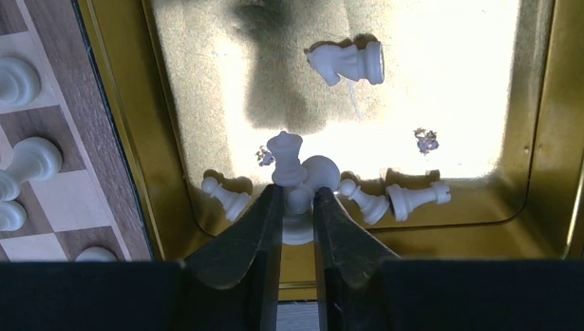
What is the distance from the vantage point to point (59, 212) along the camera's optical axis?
198 millimetres

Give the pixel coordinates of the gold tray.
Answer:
(144, 103)

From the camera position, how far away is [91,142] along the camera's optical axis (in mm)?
180

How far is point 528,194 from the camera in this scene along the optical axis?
197 millimetres

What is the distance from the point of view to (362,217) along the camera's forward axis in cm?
20.2

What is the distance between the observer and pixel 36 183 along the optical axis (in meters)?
0.191

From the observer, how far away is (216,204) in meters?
0.214

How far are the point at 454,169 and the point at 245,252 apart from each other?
0.464 feet

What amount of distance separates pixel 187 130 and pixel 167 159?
18 mm

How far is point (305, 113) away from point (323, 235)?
100mm

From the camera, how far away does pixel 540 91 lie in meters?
0.176

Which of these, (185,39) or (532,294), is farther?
(185,39)

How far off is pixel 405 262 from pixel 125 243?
194 millimetres

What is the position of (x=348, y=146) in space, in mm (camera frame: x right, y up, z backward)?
(27, 9, -195)

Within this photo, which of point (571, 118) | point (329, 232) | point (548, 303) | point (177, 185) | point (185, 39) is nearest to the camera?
point (548, 303)

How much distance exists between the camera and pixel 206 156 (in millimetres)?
203

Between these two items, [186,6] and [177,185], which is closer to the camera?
[186,6]

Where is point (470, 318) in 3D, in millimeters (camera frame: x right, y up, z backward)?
(14, -12, -31)
